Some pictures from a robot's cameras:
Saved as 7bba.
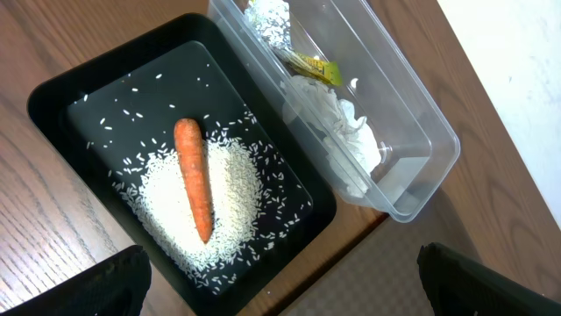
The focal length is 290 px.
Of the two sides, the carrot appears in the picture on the left.
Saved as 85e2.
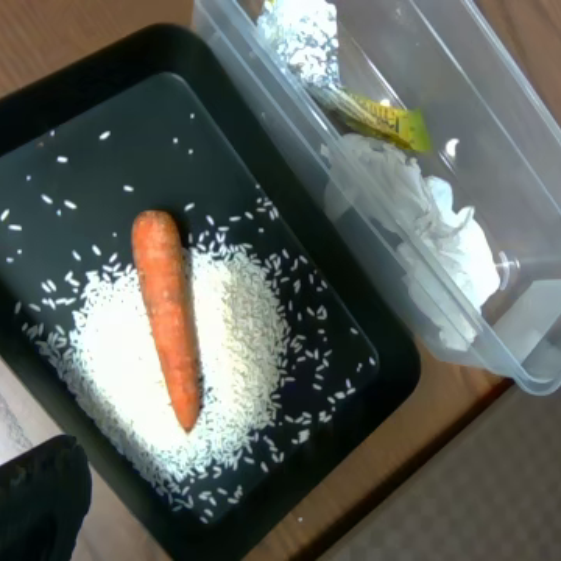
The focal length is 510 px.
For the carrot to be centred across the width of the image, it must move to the right.
